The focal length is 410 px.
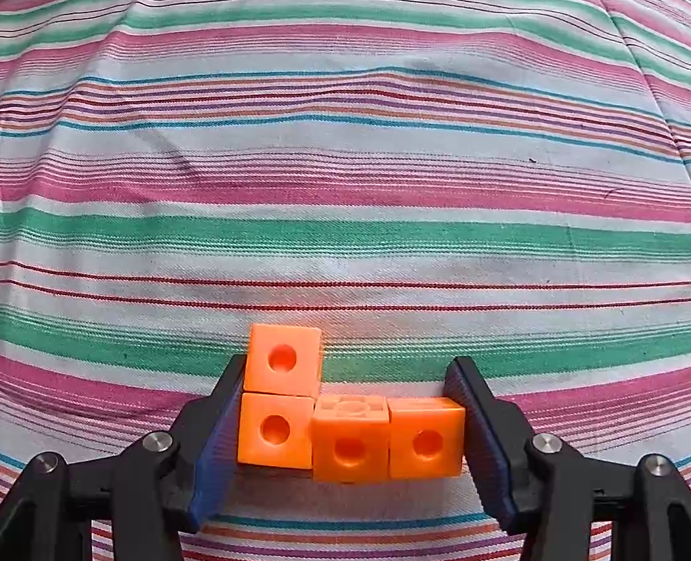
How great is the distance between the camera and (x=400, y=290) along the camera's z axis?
0.134m

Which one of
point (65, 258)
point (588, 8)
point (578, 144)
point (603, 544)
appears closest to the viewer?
point (603, 544)

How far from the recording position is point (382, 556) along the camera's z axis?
0.340ft

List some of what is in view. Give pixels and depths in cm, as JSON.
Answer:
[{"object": "striped sheet", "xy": [360, 165], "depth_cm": 15.1}]

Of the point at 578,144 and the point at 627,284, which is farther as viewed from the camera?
the point at 578,144

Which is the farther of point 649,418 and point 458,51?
point 458,51

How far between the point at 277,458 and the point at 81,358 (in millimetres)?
83

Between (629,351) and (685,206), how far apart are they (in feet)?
0.310

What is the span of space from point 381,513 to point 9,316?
158mm

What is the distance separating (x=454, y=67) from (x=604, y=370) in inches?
5.87

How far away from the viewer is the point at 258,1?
0.610 ft

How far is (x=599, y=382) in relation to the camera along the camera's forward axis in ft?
0.403

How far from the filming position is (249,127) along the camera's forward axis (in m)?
0.156

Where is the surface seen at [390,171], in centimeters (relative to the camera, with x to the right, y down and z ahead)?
(1.7, -4.2, 15.0)

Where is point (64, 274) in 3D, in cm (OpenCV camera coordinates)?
(-11.1, -0.1, 13.1)

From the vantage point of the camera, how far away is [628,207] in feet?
0.489

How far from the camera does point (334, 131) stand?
0.156 meters

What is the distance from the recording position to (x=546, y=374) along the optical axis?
0.125 metres
